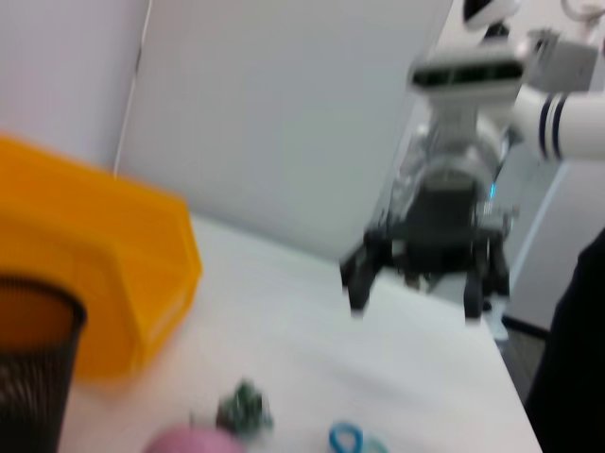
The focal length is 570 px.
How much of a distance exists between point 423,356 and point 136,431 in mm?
354

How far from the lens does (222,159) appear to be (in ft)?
2.845

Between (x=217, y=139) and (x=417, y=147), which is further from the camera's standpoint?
(x=417, y=147)

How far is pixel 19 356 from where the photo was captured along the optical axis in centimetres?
29.4

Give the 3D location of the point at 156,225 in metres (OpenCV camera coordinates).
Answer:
(-0.127, -0.004, 0.524)

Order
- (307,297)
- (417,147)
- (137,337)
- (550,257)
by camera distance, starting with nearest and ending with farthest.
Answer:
(137,337)
(307,297)
(417,147)
(550,257)

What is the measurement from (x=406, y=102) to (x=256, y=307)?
0.366 metres

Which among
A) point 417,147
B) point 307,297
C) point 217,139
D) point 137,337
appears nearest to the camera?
point 137,337

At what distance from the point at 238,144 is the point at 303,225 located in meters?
0.156

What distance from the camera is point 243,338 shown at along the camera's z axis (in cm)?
57.1

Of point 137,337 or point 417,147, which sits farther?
point 417,147

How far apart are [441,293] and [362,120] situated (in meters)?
1.501

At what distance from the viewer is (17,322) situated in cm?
36.6

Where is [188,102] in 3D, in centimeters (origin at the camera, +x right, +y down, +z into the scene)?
(-15.9, -18.7, 85.1)

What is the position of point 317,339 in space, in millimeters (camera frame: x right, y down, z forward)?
(22, 118, 614)

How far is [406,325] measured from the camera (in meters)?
0.717

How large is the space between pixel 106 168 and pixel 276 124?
0.267m

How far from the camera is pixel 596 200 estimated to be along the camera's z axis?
2.716 meters

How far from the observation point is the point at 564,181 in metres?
2.721

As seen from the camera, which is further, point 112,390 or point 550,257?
point 550,257

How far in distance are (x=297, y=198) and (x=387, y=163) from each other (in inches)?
5.62

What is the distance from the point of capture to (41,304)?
36.4 cm

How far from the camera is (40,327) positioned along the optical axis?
0.366 meters
